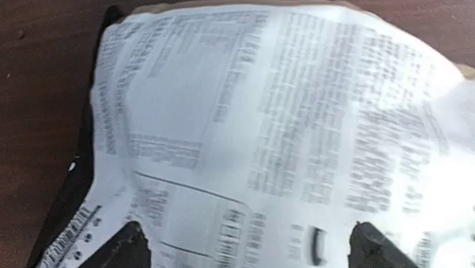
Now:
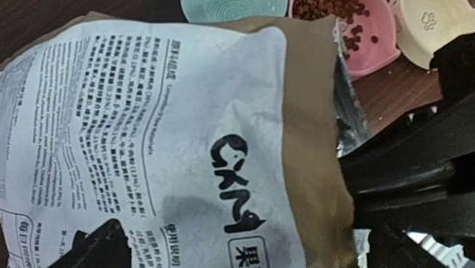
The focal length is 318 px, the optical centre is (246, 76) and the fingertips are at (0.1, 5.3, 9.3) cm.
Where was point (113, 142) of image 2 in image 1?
[406, 139]
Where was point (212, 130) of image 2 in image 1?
out of view
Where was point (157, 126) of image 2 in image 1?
[444, 135]
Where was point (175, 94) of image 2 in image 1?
[436, 111]
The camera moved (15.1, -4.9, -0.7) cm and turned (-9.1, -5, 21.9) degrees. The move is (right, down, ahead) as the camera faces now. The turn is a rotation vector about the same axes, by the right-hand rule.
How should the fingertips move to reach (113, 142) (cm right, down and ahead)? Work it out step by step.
Same point in image 1: (406, 139)
Lens distortion: too large to triangulate
Estimated depth ≈ 13.3 cm
Right of the camera ≈ -6.0 cm
Down from the camera ≈ 3.0 cm
Offset = (right, down, depth) - fingertips = (-6.0, 3.0, 13.3) - (0.1, 5.3, 9.3) = (-6.1, -2.3, 4.0) cm
Between the fingers? no
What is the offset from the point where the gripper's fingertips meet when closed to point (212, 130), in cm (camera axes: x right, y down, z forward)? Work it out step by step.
Same point in image 1: out of view, so can't triangulate
Estimated depth ≈ 12.6 cm
Right of the camera = (x - centre x) * depth / focal length = (212 - 246) * 12.6 / 318 = -1.3 cm
Down from the camera = (y - centre y) * depth / focal length = (130 - 76) * 12.6 / 318 = 2.1 cm
Offset = (right, down, depth) - fingertips = (-1.3, 2.1, 12.6) - (0.1, 5.3, 9.3) = (-1.4, -3.2, 3.3) cm
Between the fingers? no
